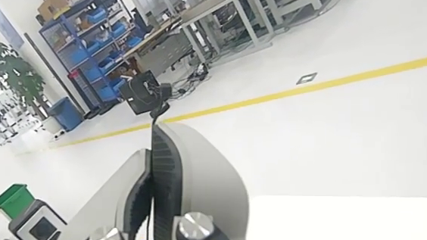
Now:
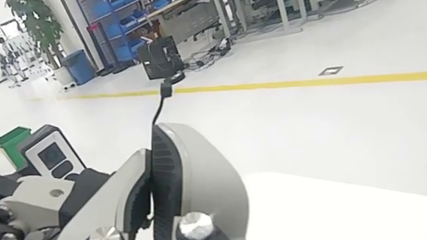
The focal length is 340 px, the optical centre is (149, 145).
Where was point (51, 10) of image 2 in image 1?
[31, 64]
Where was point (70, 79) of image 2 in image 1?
[58, 127]
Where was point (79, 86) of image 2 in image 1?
[69, 132]
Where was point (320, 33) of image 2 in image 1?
[289, 45]
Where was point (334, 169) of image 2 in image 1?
[329, 174]
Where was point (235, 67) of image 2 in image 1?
[215, 90]
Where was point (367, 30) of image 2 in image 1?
[332, 35]
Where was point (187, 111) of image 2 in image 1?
hidden
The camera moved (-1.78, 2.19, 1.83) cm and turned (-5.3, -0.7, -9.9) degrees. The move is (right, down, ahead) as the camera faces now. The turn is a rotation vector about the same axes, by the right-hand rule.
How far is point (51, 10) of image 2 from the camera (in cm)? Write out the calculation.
In image 1: (31, 64)
Lens distortion: small
With the camera's turn undone = (31, 64) rotated by (5.3, 0.7, 9.9) degrees = (51, 11)
Disparity in y = 11 - 10 = 1 px, too small to triangulate
Depth ≈ 465.9 cm
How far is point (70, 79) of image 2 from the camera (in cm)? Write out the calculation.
In image 1: (58, 127)
Lens distortion: small
With the camera's turn undone = (58, 127) rotated by (5.3, 0.7, 9.9) degrees = (69, 80)
Disparity in x = 69 - 70 = -1 px, too small to triangulate
Depth ≈ 511.7 cm
